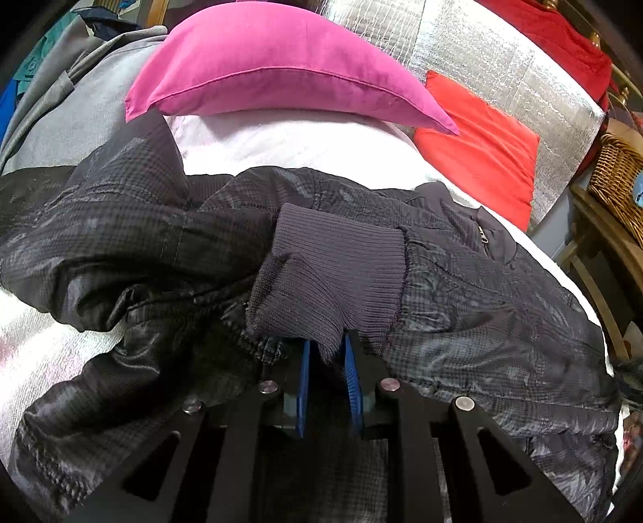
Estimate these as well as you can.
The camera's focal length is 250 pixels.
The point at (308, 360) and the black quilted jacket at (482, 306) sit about 14.0 centimetres from each other.
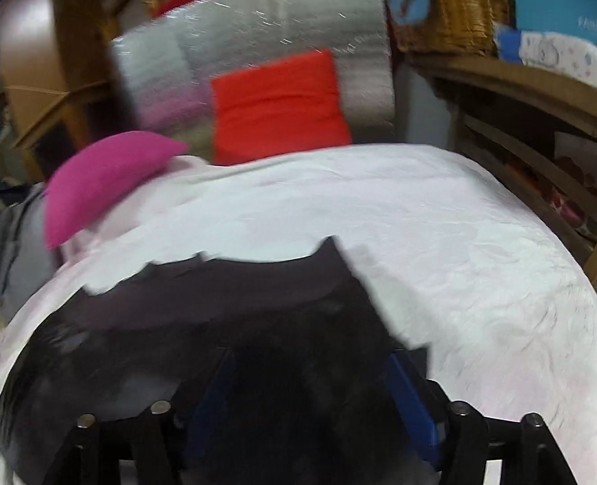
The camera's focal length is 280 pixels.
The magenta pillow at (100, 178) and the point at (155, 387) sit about 48.8 centimetres from each other.
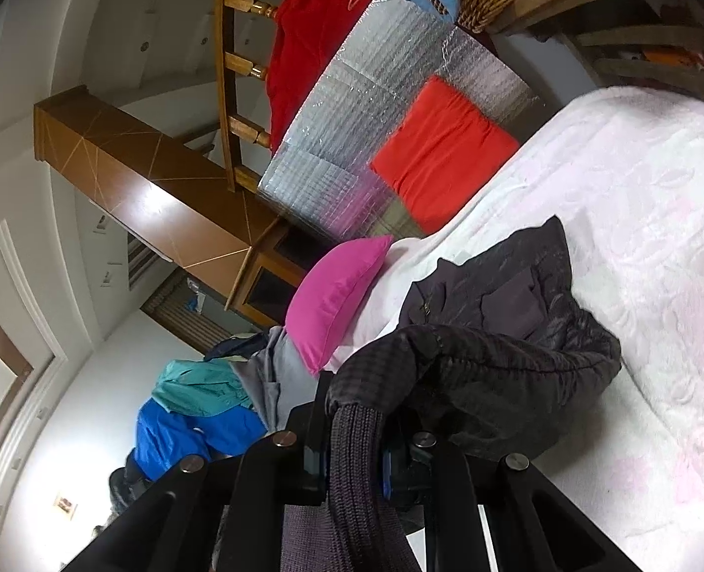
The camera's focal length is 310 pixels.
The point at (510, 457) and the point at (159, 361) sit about 550.9 centimetres from each other.
